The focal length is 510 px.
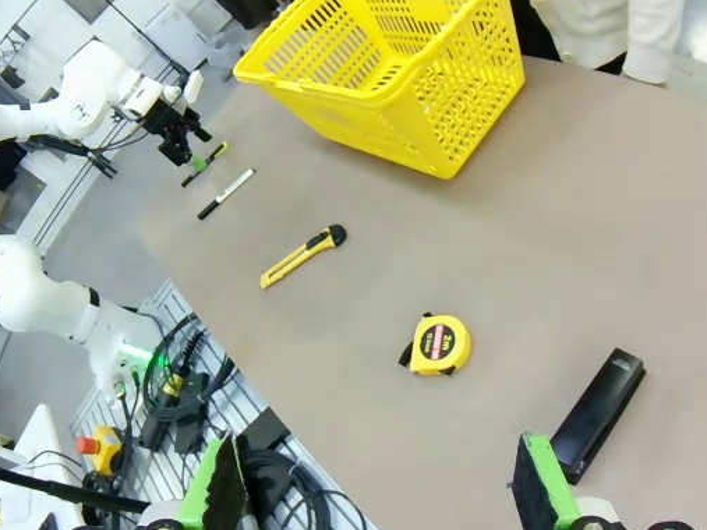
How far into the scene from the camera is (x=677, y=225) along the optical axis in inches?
17.00

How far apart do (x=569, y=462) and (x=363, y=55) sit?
2.251ft

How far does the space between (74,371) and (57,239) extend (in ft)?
5.981

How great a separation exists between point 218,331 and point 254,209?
21.6 centimetres

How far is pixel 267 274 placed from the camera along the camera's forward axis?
2.333ft

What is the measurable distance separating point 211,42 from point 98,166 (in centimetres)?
145.9

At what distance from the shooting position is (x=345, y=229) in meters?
0.682

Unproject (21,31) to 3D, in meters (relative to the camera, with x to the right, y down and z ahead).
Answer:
(-2.722, -1.939, 3.204)

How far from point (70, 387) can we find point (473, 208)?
10.102 feet

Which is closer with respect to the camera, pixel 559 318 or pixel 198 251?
pixel 559 318

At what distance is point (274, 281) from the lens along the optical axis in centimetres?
70.2

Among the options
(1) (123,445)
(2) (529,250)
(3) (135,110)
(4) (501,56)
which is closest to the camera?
(2) (529,250)

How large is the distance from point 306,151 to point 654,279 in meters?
0.579

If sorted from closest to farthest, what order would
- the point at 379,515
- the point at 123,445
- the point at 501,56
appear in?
the point at 379,515 < the point at 501,56 < the point at 123,445

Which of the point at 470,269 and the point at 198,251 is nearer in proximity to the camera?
the point at 470,269

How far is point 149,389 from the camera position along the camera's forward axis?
37.18 inches

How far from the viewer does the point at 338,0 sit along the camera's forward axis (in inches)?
28.72

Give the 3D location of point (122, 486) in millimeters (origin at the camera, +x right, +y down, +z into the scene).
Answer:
(-469, 437, 876)

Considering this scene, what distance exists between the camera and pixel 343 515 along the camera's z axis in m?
0.632

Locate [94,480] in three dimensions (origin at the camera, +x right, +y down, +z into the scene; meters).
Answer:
(-0.546, 0.441, 0.893)

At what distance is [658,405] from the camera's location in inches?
14.51

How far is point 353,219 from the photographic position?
2.247ft

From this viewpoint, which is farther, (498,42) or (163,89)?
(163,89)
